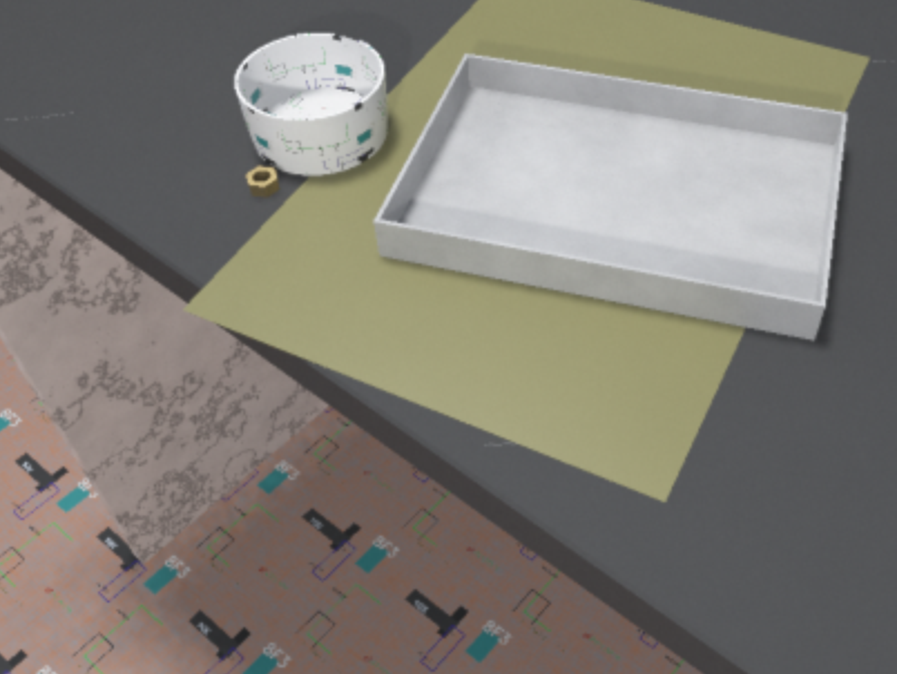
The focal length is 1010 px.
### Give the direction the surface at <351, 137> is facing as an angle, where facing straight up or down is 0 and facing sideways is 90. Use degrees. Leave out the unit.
87

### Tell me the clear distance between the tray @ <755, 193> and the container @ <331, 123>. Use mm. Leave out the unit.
30

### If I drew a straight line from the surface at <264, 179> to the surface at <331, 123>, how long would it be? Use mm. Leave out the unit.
55

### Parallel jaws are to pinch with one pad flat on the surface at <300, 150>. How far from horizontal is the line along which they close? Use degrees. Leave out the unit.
4

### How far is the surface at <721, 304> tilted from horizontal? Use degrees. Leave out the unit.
90

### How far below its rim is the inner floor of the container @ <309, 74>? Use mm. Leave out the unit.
37

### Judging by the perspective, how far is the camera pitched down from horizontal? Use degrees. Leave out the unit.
49

